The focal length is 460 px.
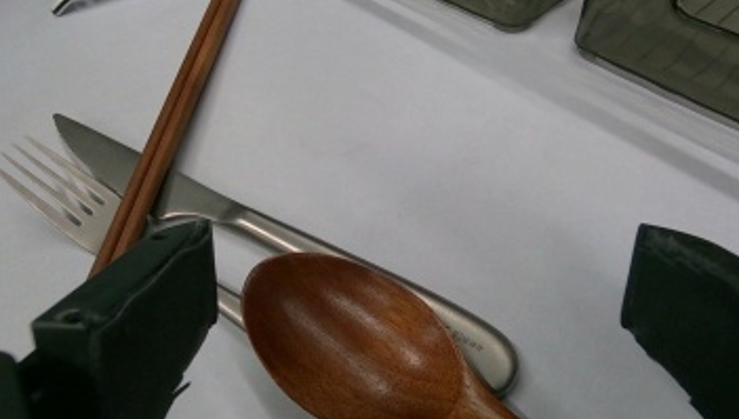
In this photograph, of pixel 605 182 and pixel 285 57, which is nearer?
pixel 605 182

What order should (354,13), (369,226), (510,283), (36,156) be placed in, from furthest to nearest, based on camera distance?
(354,13) > (36,156) > (369,226) > (510,283)

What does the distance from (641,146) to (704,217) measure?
0.113 ft

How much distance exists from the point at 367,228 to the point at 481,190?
0.044m

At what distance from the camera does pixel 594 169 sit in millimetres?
165

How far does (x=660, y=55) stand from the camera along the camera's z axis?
6.84 inches

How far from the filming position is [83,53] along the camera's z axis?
0.875 feet

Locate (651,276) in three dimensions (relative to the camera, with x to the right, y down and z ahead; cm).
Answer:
(5.0, 1.2, 8.0)

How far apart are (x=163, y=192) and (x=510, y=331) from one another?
139 mm

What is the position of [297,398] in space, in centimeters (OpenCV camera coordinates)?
(-1.8, 4.9, 11.8)

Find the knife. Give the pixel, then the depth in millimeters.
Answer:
(243, 222), 169 millimeters

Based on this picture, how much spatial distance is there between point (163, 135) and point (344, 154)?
7.8 cm

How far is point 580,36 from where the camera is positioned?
0.646 feet

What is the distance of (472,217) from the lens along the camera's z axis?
161 mm

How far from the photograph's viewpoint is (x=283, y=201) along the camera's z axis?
178 mm

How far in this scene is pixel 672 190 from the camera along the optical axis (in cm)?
15.6

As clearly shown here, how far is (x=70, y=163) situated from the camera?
8.17 inches

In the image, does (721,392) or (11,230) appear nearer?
(721,392)
